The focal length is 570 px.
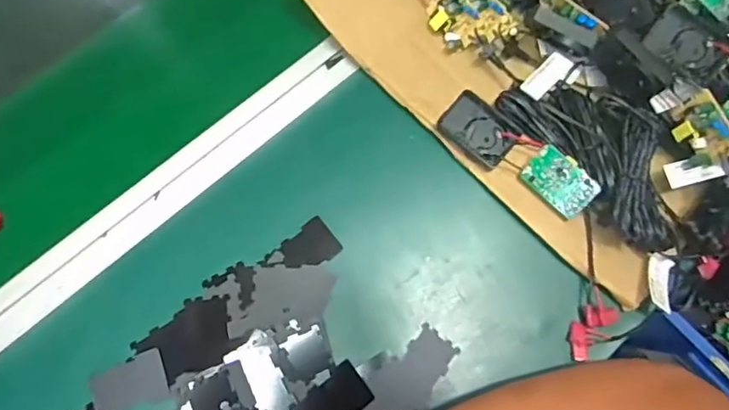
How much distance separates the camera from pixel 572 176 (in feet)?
1.385

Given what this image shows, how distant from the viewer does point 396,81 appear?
473mm

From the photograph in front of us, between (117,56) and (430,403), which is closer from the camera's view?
(430,403)

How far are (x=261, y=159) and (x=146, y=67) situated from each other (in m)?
0.168

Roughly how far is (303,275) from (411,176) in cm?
11.4

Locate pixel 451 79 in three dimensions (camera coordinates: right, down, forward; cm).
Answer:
(7.4, -10.7, 47.4)

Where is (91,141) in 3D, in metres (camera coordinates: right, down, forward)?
(-0.252, -0.060, 0.525)

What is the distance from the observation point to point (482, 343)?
16.82 inches

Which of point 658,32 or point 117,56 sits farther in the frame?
point 117,56

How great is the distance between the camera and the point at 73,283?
1.413 feet

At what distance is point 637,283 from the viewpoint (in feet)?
1.405

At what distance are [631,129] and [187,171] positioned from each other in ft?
1.160

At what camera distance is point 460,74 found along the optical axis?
0.476 m

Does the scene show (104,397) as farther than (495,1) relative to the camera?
No

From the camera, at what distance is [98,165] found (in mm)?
531

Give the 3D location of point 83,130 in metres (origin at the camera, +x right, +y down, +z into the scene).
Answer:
(-0.257, -0.069, 0.520)

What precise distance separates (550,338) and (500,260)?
6.7 centimetres

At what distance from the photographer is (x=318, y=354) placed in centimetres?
42.6

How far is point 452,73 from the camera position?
476 millimetres

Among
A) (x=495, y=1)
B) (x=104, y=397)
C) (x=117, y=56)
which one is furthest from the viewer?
(x=117, y=56)

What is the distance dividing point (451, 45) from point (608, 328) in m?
0.255

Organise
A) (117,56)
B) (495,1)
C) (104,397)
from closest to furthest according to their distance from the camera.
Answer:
(104,397) → (495,1) → (117,56)

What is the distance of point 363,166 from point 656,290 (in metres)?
0.234
